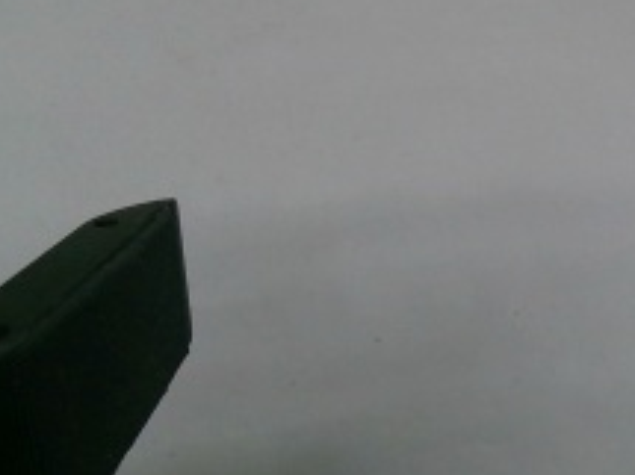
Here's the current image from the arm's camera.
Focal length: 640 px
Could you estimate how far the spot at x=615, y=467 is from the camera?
12.7 cm
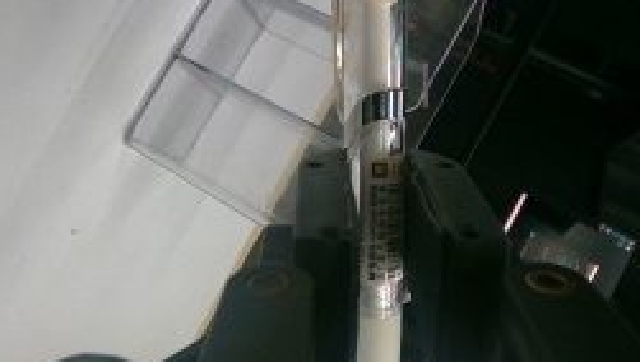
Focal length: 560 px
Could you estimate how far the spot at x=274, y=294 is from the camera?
6.9 cm
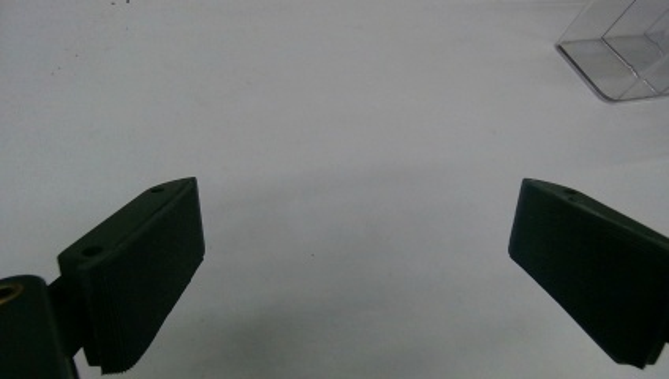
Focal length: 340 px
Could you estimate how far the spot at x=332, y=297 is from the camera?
12.9 cm
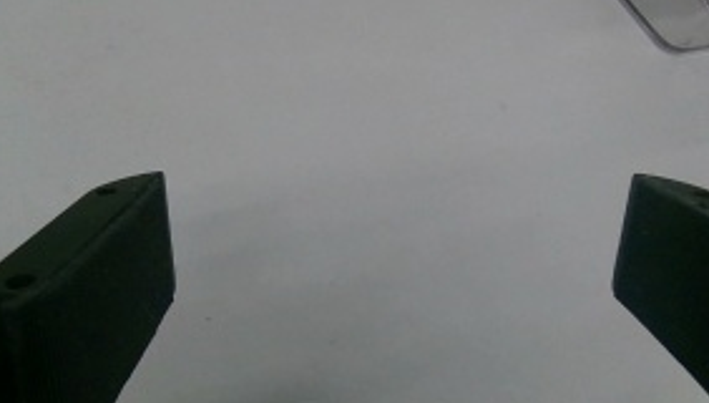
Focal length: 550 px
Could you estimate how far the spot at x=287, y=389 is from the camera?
13.2 cm
